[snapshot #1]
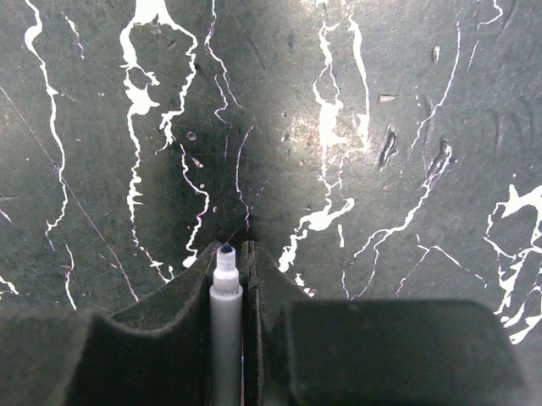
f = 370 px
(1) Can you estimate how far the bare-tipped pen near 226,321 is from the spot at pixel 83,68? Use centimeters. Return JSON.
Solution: {"estimate_cm": 9.2}
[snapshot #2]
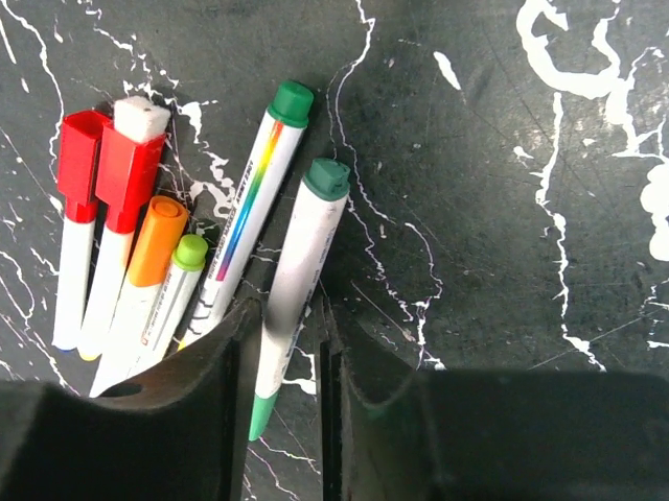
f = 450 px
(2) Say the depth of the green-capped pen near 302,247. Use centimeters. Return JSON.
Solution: {"estimate_cm": 12.6}
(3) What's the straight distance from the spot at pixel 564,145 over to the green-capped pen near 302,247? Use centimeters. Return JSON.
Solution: {"estimate_cm": 7.0}
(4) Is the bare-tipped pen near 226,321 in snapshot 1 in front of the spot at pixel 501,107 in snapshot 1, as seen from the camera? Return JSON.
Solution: {"estimate": true}
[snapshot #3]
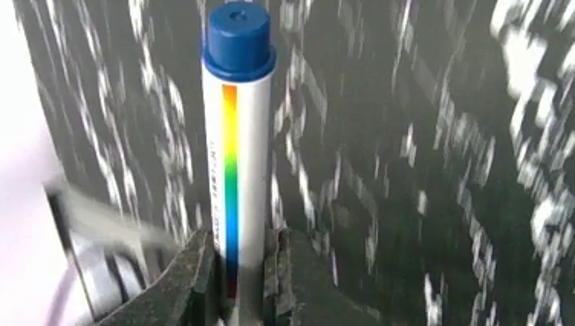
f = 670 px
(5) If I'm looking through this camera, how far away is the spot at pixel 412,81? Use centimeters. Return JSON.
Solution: {"estimate_cm": 35.1}
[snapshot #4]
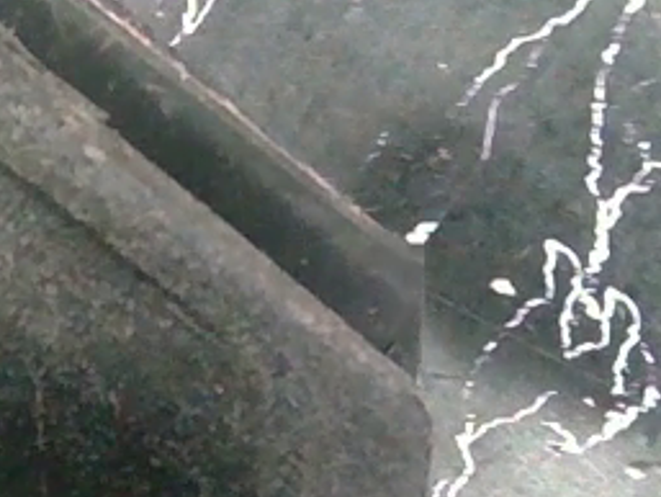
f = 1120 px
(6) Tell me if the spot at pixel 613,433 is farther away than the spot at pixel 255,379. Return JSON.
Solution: {"estimate": true}
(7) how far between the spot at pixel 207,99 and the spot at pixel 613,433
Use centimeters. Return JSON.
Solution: {"estimate_cm": 15.0}
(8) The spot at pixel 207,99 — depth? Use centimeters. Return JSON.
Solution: {"estimate_cm": 8.5}
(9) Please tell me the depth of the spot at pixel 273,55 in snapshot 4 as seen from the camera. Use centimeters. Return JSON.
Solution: {"estimate_cm": 22.6}
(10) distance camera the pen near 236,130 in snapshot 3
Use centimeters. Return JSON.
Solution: {"estimate_cm": 10.4}
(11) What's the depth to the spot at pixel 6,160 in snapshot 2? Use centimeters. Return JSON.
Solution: {"estimate_cm": 14.1}
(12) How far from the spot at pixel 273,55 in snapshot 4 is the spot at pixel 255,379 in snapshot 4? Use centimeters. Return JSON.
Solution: {"estimate_cm": 16.1}
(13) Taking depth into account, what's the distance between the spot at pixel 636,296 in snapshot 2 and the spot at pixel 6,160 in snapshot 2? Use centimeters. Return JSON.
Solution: {"estimate_cm": 19.7}
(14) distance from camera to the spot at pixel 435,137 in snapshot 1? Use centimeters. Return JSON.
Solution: {"estimate_cm": 13.6}
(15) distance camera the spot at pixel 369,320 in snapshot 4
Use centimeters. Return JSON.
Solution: {"estimate_cm": 8.8}
